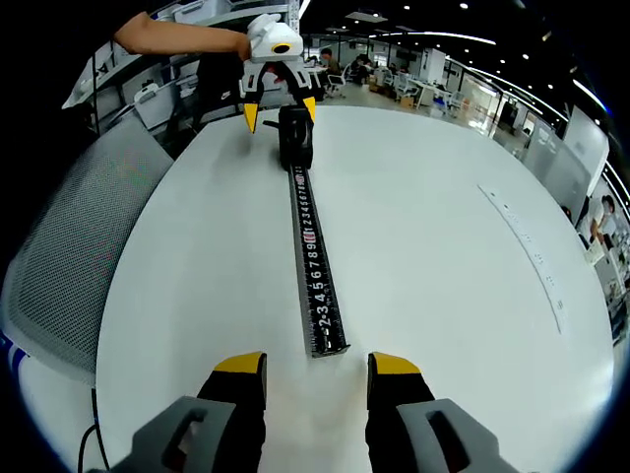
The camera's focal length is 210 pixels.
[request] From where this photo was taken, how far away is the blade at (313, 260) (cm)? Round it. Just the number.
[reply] 17
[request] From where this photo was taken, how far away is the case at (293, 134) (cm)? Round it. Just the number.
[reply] 24
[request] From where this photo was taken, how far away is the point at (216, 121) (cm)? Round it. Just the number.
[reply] 46
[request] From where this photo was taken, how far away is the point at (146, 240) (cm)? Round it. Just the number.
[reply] 19
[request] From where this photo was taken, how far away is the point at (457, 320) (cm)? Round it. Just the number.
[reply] 15
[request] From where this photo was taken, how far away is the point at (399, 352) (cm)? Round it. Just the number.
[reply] 14
